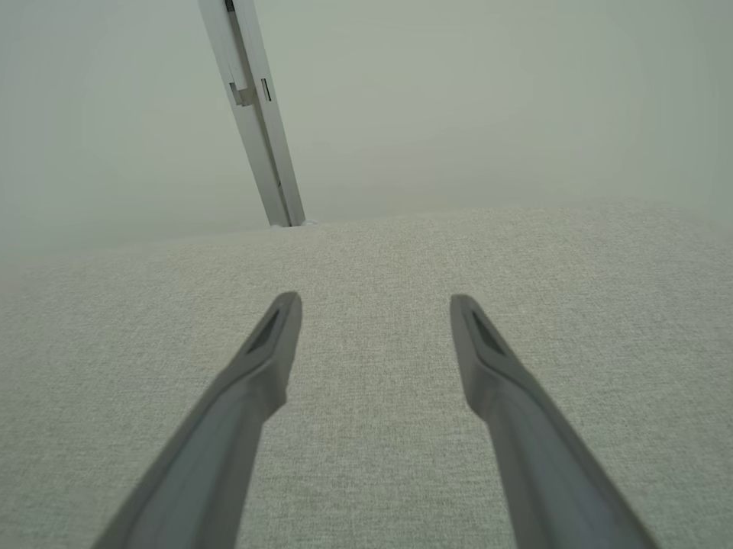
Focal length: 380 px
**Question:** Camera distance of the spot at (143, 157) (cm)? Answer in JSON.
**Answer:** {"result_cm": 69}

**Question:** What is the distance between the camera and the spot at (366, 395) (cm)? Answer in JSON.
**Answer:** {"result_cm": 22}

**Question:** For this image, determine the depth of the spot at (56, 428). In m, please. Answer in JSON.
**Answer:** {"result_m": 0.23}

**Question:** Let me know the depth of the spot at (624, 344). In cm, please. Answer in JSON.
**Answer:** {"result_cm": 24}

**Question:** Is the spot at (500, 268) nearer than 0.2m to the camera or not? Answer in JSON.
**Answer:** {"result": false}

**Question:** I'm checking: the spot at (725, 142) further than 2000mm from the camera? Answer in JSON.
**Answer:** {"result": false}

